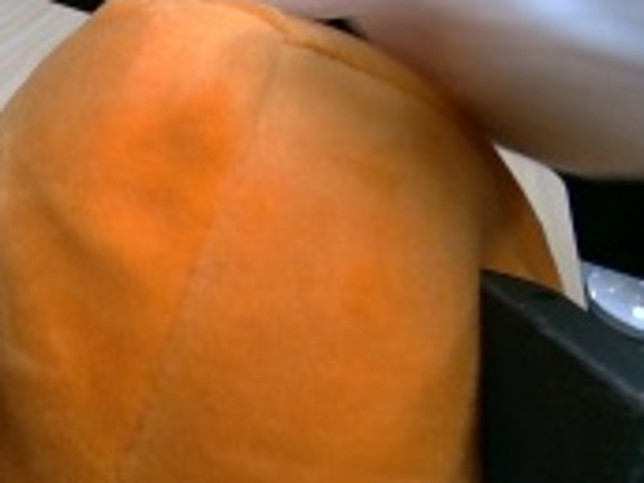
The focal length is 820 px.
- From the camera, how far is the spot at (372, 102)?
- approximately 9 cm
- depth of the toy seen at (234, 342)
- approximately 8 cm
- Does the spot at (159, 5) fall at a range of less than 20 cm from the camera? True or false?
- true
